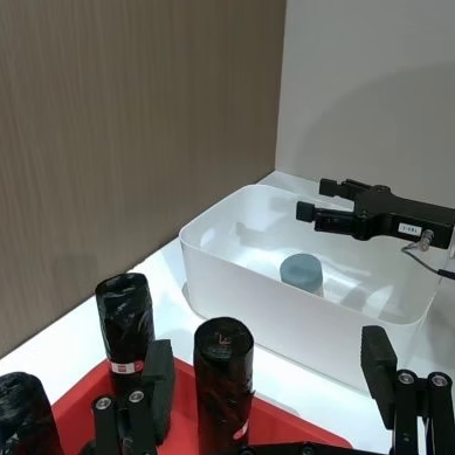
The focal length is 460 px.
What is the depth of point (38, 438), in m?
0.313
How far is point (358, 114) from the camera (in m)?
0.868
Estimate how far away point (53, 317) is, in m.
0.586
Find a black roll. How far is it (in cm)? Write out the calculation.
Location: (225, 343)
Edges: (197, 387), (252, 387)
Size in the image = 252 - 197 = 55 px
True size ≈ 4.3 cm
Distance from the camera = focal length · true size / size in the image = 460 · 4.3 / 55 = 36.0 cm
